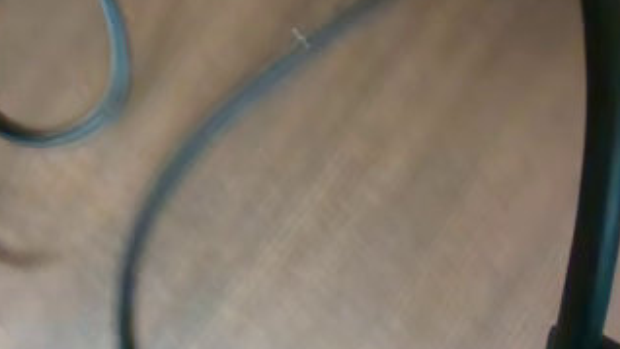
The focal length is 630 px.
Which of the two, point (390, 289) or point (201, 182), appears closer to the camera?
point (390, 289)

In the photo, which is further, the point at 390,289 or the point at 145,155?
the point at 145,155

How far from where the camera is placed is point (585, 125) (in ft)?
0.747

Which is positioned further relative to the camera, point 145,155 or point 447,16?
point 145,155

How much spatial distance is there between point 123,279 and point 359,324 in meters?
0.098

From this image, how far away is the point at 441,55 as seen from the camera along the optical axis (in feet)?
0.793

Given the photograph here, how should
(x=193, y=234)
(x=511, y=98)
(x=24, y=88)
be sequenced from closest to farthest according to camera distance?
(x=511, y=98) < (x=193, y=234) < (x=24, y=88)

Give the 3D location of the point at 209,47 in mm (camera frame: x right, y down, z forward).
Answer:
(-43, -54, 265)

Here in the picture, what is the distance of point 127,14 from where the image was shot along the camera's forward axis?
27.6 cm

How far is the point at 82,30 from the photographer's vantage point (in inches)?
11.05

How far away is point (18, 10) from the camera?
0.290 metres

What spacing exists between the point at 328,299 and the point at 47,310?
0.122 metres

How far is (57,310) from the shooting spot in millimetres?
266

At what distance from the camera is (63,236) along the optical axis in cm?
27.0

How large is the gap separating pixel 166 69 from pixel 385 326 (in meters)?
0.138

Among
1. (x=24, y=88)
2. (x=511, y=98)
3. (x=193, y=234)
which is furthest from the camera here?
(x=24, y=88)

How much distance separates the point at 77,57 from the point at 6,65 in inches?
1.54

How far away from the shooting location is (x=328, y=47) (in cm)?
25.2

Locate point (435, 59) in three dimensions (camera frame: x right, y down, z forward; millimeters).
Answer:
(47, -44, 242)

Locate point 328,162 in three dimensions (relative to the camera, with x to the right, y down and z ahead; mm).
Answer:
(7, -5, 247)

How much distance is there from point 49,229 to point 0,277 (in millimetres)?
32

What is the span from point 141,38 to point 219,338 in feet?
0.434

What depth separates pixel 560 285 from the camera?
224 millimetres
